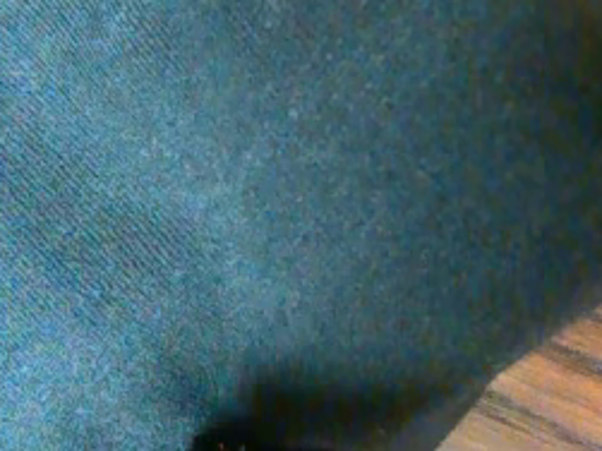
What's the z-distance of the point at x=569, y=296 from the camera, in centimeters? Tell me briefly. 7.9 centimetres, roughly.
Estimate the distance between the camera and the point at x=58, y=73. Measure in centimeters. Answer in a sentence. The camera is 8.9 centimetres from the point at x=58, y=73.
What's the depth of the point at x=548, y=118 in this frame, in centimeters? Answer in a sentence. It's roughly 7.4 centimetres from the lens.
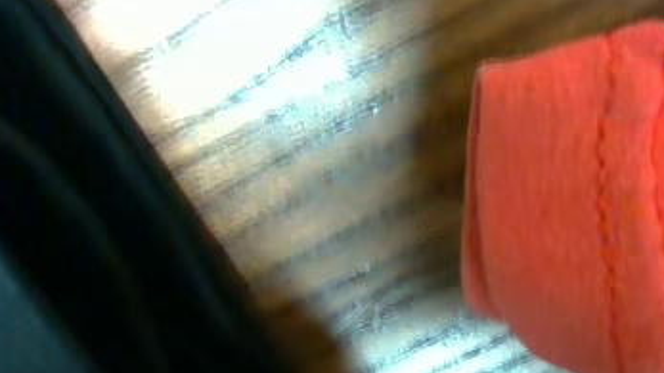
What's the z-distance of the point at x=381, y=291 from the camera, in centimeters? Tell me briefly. 8.6 centimetres, roughly.
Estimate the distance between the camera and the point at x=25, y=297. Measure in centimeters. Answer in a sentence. The camera is 9.4 centimetres from the point at x=25, y=297.
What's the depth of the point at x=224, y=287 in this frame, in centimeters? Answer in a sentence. It's roughly 9.0 centimetres from the lens.
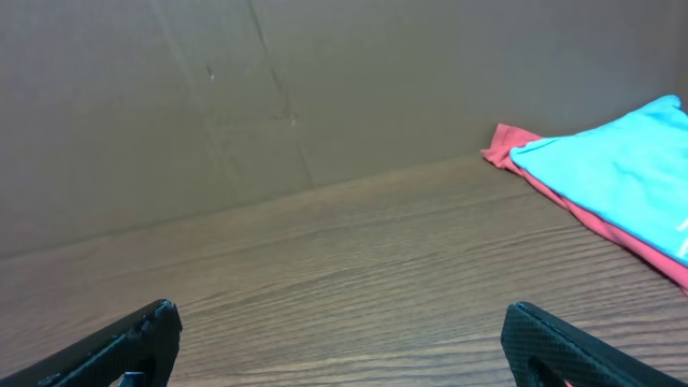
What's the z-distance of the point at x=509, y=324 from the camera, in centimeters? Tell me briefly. 9.3 centimetres, roughly.
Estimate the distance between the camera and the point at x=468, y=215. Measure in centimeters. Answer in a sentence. The camera is 44.4 centimetres from the point at x=468, y=215.
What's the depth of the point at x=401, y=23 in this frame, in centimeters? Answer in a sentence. It's roughly 52.4 centimetres from the lens.
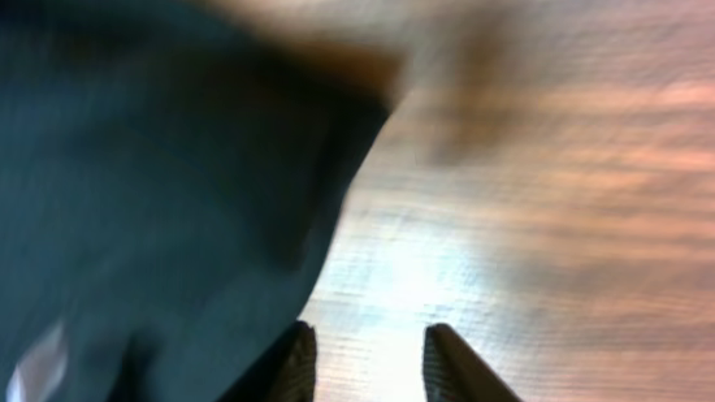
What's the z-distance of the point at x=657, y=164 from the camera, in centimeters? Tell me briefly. 11.4 centimetres, roughly.
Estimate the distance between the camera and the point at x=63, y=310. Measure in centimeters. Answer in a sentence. The camera is 17.9 centimetres from the point at x=63, y=310.
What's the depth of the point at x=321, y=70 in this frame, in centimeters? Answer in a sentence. It's roughly 12.2 centimetres from the lens.
